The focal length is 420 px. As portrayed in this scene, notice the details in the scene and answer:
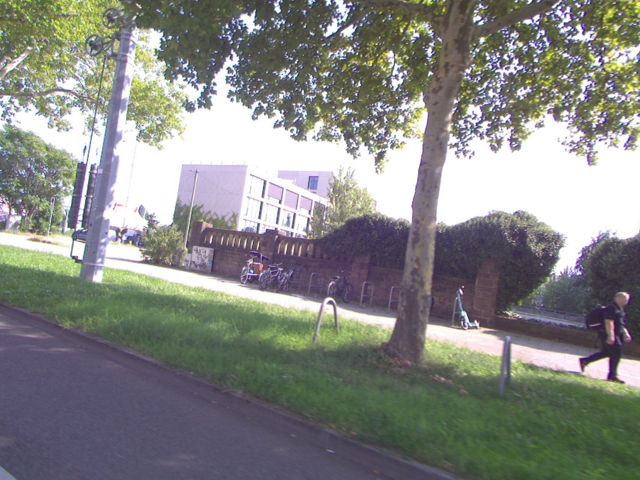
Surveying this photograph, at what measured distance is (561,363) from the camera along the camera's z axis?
8.75m

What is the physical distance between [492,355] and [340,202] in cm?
2461

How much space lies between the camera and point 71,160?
39355 mm

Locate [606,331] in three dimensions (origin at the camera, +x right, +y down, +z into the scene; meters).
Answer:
(5.17, 1.59, 7.58)

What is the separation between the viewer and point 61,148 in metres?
40.7

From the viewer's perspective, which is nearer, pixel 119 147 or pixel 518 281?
pixel 119 147

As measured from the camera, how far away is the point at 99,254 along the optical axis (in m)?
10.6

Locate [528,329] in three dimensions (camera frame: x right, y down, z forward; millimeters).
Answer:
(6608, 2715, 13277)

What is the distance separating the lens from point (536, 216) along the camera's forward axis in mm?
14539

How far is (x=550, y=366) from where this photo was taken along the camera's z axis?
7.60 meters

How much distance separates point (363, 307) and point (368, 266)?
254cm

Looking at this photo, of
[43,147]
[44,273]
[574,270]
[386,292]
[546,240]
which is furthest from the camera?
[574,270]

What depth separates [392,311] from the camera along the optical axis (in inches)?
576

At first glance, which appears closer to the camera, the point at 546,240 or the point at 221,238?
the point at 546,240

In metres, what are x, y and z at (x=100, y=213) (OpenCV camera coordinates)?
(-5.51, -0.62, 10.57)

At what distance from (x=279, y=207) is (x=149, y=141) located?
4824cm

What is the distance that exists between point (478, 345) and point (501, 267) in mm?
5273

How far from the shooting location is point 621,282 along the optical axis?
1278 cm

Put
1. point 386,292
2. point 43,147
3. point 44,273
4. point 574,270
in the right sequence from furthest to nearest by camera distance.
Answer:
1. point 574,270
2. point 43,147
3. point 386,292
4. point 44,273

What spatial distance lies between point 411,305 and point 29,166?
47525 millimetres

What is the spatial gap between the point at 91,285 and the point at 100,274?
1.46 m

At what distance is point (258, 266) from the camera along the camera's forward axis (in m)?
17.7

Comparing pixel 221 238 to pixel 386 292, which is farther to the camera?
pixel 221 238
